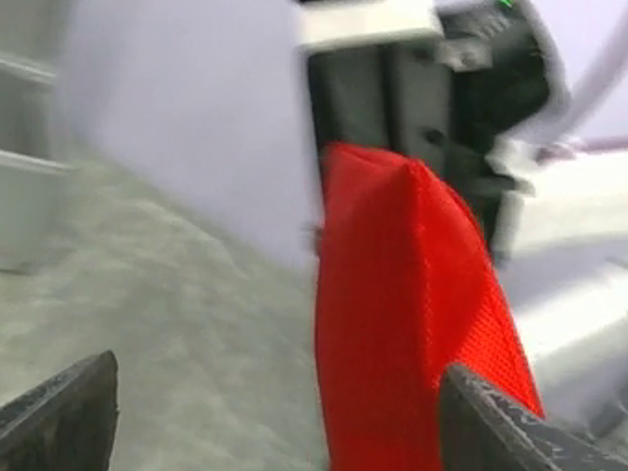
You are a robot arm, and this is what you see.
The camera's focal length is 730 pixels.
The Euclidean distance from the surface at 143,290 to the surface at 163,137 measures 10 inches.
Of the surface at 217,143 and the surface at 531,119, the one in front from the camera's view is the surface at 531,119.
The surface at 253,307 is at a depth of 30 inches.
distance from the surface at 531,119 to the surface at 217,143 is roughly 21 inches
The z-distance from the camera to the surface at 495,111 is 14 inches.
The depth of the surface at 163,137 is 35 inches.
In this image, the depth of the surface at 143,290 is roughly 27 inches.
